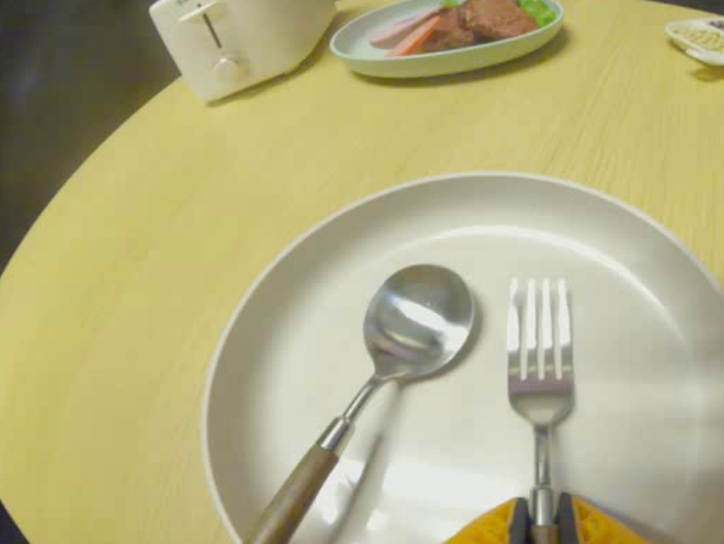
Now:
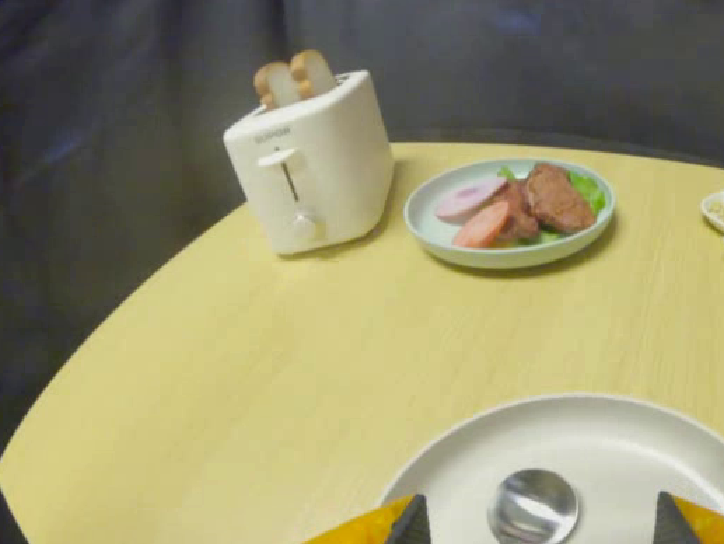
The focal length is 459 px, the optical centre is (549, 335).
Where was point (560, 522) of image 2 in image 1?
[449, 333]
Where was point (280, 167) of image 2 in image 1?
[201, 19]
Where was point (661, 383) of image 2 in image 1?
[598, 180]
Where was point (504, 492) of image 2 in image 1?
[383, 295]
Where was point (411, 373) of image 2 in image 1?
[311, 183]
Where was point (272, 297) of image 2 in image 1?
[193, 142]
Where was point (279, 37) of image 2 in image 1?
out of view
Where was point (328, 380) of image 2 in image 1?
[228, 204]
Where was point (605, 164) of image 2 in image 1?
out of view
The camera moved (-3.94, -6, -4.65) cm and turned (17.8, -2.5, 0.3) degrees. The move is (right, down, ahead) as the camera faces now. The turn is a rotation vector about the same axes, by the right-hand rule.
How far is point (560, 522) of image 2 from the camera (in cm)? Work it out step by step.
Match in image 1: (449, 333)
Lens distortion: too large to triangulate
Estimated depth ≈ 22.8 cm
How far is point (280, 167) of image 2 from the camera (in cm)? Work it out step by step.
Match in image 1: (201, 19)
Lens distortion: too large to triangulate
Estimated depth ≈ 35.3 cm
